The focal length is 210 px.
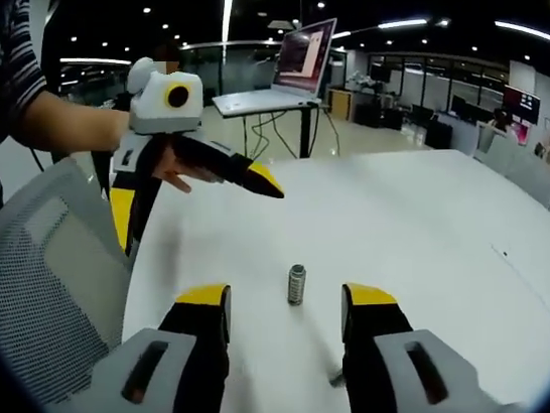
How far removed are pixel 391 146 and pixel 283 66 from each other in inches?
128.76

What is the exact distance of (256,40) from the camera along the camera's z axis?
391.5 centimetres

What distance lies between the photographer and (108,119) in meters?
0.198

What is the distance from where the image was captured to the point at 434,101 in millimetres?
3286

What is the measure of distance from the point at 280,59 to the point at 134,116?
72.8 centimetres

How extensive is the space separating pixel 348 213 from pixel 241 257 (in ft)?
0.640

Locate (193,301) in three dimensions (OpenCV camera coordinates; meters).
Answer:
(-0.039, 0.046, 0.090)

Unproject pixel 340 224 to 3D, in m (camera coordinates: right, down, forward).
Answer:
(0.105, 0.029, 0.328)

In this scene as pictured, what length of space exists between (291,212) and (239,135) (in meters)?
2.985

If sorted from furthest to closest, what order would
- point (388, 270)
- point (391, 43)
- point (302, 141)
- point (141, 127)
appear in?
1. point (391, 43)
2. point (302, 141)
3. point (388, 270)
4. point (141, 127)

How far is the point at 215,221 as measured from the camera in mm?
336

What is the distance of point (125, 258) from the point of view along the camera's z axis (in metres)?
0.249

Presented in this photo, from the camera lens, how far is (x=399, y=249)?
0.271m

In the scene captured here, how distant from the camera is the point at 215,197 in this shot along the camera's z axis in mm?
398

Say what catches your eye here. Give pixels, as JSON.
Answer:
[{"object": "grey mesh chair", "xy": [39, 289]}]

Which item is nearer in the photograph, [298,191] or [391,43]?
[298,191]

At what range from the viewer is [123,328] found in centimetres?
16.3

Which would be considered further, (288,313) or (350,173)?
(350,173)
